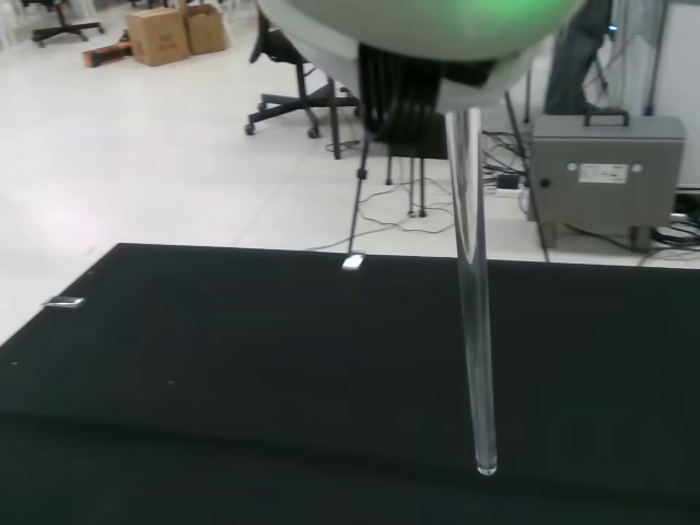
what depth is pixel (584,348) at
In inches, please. 26.0 inches
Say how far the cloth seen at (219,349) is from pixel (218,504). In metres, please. 0.205 metres
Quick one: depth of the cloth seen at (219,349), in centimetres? 70.4 centimetres
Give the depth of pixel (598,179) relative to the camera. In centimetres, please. 209.4 centimetres
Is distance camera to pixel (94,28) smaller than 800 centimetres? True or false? true
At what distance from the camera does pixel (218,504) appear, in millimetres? 528 millimetres
